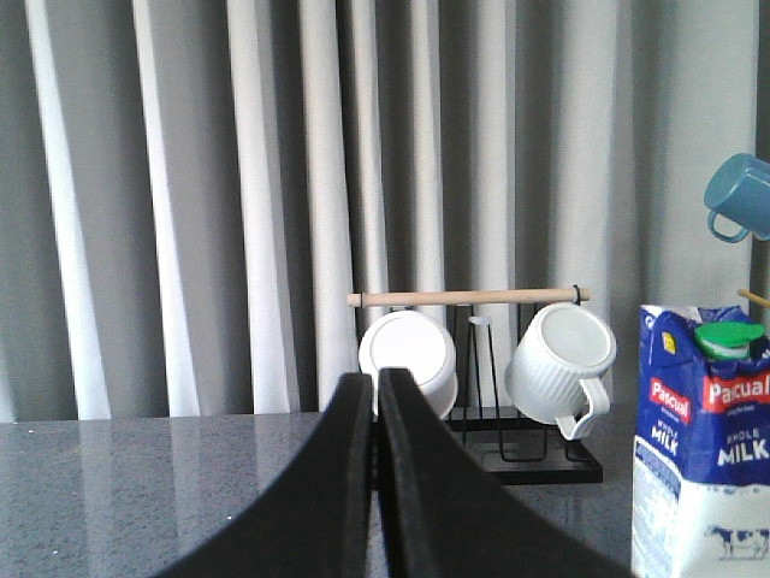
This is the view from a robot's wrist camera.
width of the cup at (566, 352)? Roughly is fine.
8 cm
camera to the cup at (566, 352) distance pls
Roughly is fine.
52 cm
